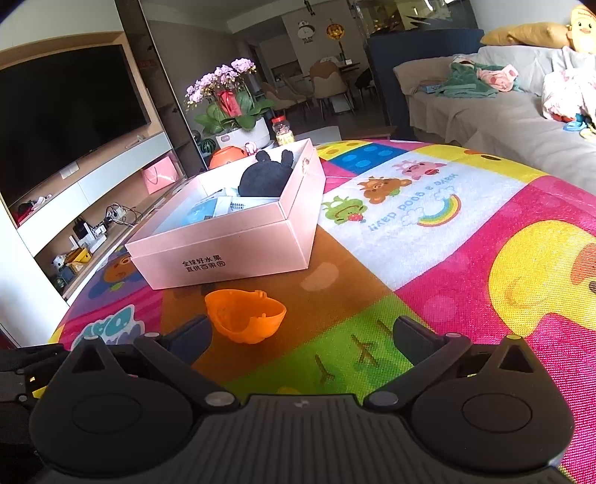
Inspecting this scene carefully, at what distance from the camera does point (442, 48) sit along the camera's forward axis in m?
1.438

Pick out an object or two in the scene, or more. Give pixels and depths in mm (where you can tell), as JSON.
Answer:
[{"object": "bright cartoon play mat", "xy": [465, 238], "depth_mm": 202}, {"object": "dark television", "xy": [67, 115]}, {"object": "orange bowl", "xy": [246, 316], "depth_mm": 196}, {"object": "low cabinet", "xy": [93, 208]}, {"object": "grey sofa", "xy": [495, 123], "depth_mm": 675}]

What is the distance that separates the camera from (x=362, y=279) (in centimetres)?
21.2

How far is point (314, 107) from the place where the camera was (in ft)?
13.486

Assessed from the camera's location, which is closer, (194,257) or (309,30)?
(194,257)

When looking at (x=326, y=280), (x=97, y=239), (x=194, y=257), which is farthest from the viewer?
(x=97, y=239)

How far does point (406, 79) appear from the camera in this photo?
1504 mm

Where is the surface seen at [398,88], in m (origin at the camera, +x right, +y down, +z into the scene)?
(0.713, -1.212, 1.720)

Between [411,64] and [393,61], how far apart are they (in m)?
0.202

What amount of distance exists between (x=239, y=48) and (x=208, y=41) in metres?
1.200

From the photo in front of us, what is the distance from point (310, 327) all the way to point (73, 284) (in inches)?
69.49

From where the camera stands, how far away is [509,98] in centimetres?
82.9

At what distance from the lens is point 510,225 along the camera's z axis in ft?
0.610

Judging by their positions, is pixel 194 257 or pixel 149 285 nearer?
pixel 194 257

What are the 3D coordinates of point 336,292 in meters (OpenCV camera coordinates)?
(0.027, 0.031, 0.211)

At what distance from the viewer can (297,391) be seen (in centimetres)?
15.1

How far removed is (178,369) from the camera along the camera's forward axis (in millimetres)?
65

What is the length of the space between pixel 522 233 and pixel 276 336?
21.3cm
